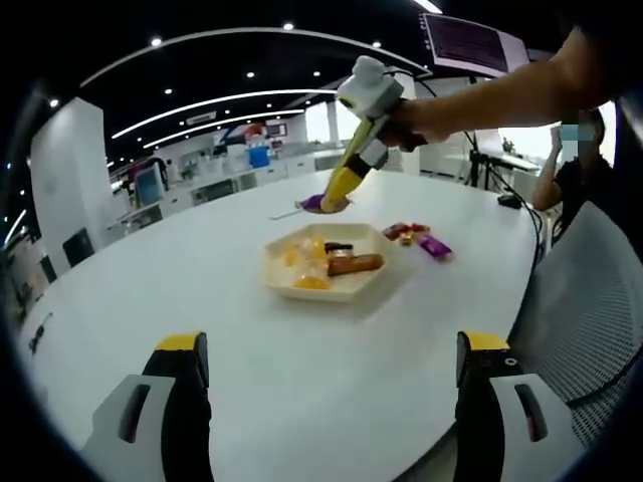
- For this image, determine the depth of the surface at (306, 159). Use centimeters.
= 267.5
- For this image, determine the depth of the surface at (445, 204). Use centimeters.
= 56.6
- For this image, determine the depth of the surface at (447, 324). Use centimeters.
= 20.8
